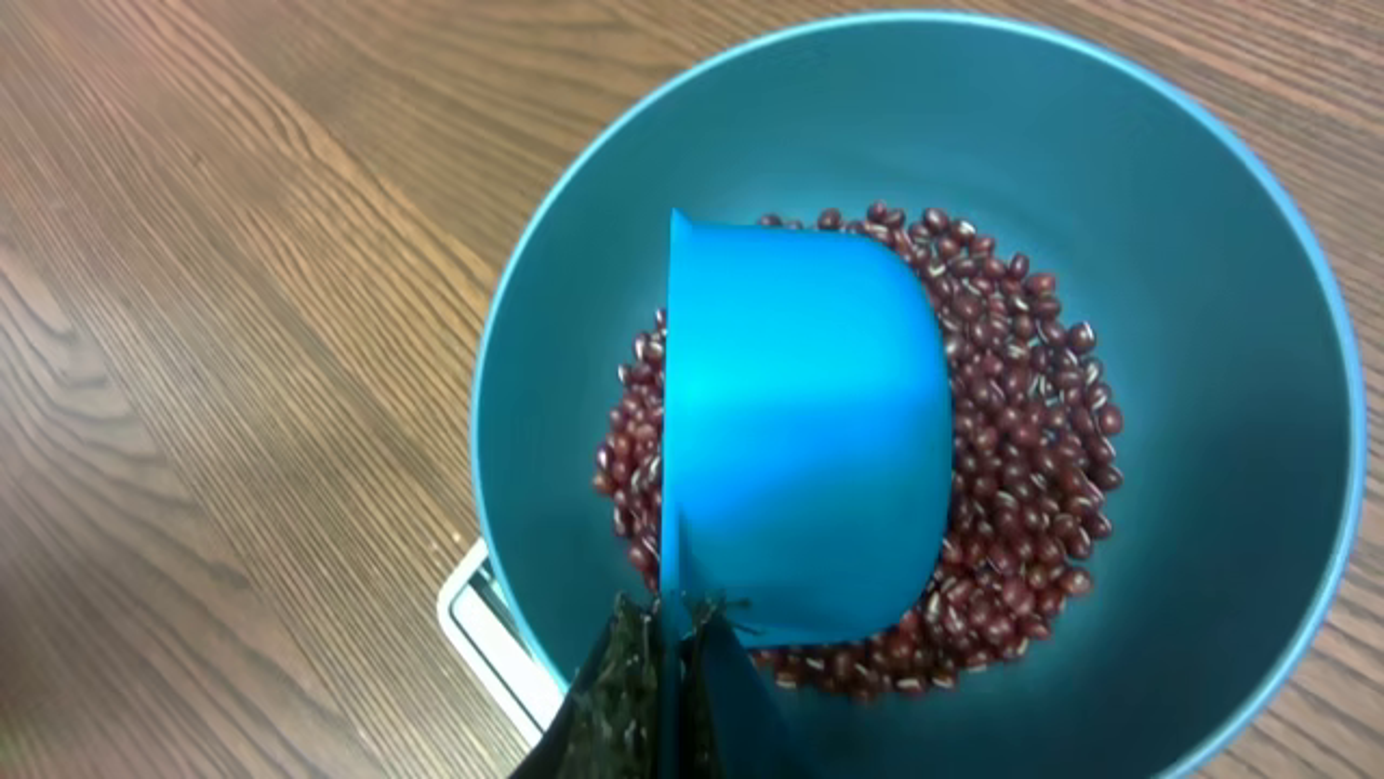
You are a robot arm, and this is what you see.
Q1. How far does the scale at (472, 606) lie from the point of view of this shot in millimeters?
A1. 243 mm

Q2. What is the longest measurement of the small blue scoop in millimeters?
A2. 72 mm

Q3. Give your best guess for how wide the small blue scoop is. [millimeters]
A3. 46 mm

